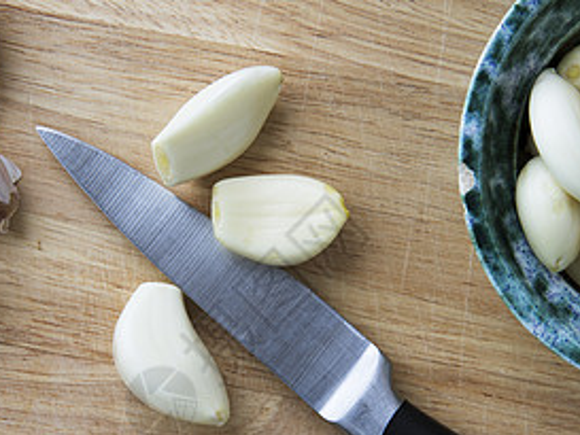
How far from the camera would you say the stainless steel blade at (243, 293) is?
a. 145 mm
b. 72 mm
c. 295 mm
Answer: c.
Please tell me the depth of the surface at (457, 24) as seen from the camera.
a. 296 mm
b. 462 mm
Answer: a.
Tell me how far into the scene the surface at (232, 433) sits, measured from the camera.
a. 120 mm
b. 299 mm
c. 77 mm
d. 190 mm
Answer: b.
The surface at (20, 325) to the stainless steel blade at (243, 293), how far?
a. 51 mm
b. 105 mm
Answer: a.
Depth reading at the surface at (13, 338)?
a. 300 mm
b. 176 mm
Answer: a.
